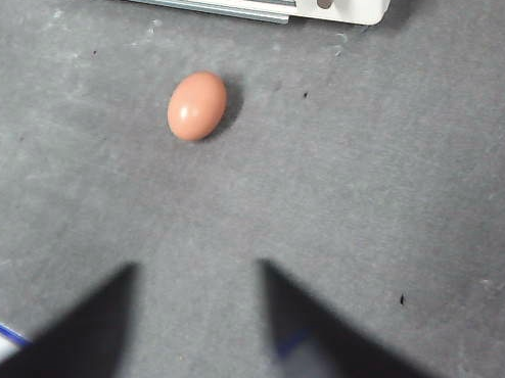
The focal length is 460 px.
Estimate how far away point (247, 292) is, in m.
0.315
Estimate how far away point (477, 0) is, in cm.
35.0
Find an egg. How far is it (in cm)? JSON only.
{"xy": [198, 101], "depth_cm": 34.9}
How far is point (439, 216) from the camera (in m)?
0.297
